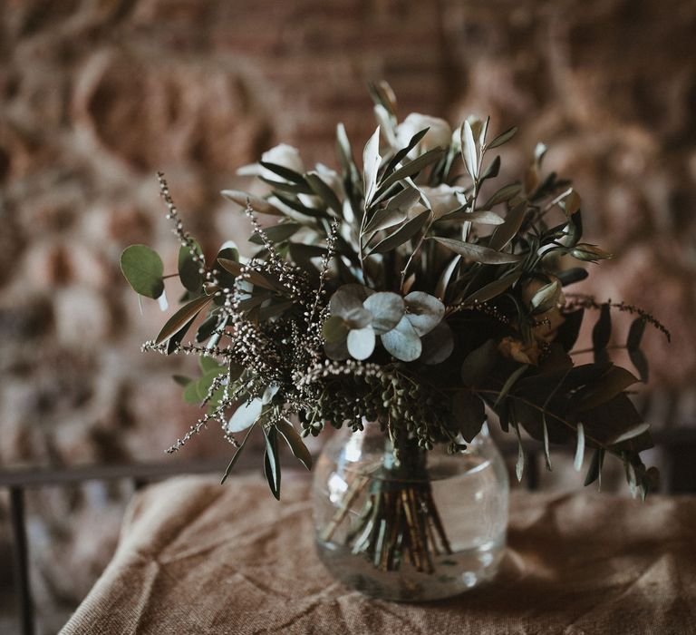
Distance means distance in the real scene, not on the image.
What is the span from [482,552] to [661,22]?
117 centimetres

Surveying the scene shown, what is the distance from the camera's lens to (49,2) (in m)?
1.41

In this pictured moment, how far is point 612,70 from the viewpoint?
55.7 inches

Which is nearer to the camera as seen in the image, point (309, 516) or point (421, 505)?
point (421, 505)

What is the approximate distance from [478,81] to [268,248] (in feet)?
3.30

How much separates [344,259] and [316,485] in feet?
0.84

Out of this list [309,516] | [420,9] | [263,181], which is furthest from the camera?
[420,9]

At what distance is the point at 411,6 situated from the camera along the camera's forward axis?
1408 millimetres

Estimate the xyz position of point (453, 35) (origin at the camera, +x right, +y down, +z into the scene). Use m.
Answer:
(0.22, -0.58, 1.43)

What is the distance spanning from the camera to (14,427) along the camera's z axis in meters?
1.48

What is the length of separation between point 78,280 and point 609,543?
3.74 feet

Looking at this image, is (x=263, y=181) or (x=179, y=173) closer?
(x=263, y=181)

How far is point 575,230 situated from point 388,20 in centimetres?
96

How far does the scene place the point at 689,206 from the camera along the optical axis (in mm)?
1452

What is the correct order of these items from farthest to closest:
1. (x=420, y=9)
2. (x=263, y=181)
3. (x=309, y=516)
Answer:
(x=420, y=9) → (x=309, y=516) → (x=263, y=181)

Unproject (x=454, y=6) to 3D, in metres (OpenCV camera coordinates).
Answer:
(0.22, -0.63, 1.42)

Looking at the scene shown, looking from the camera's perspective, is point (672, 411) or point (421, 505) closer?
point (421, 505)

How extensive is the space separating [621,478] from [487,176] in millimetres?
1086

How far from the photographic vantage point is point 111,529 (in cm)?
151

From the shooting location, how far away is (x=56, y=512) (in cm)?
151

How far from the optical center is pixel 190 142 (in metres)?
1.44

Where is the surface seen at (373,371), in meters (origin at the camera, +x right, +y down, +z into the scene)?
(0.02, 0.04, 0.57)

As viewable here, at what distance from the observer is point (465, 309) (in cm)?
67
